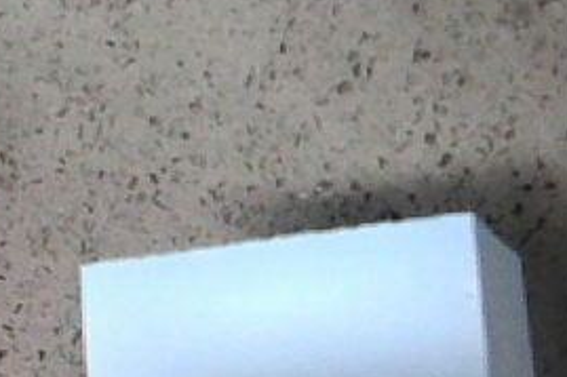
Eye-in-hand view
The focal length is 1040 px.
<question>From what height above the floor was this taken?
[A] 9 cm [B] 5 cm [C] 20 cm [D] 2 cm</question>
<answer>C</answer>
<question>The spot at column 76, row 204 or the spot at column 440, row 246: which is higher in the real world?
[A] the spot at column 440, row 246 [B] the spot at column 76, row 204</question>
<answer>A</answer>
